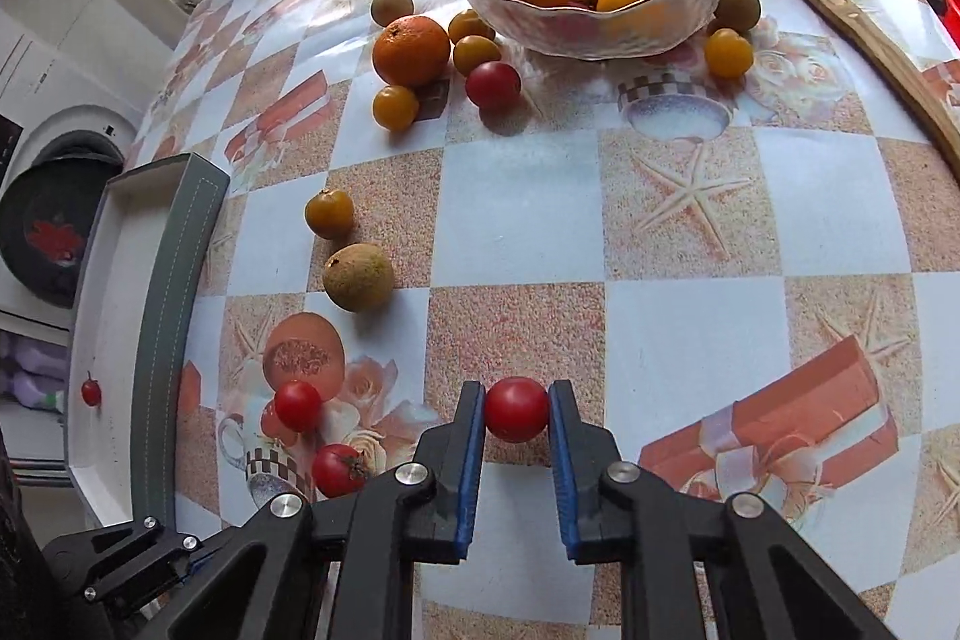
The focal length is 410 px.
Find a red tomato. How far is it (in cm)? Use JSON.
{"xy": [514, 406], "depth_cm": 11.1}
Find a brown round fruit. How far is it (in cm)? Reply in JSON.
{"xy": [357, 276], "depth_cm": 14.3}
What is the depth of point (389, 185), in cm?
17.6
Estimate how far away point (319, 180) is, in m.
0.19
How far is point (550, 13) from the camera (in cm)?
12.2
